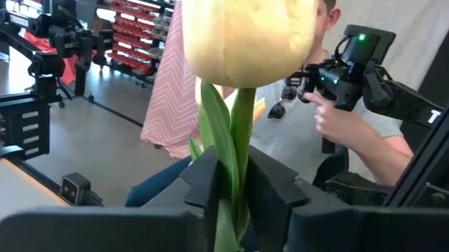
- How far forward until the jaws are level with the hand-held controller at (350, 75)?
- 12.8 inches
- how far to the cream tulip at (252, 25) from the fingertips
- 2.4 inches
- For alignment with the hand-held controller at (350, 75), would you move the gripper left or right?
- Right
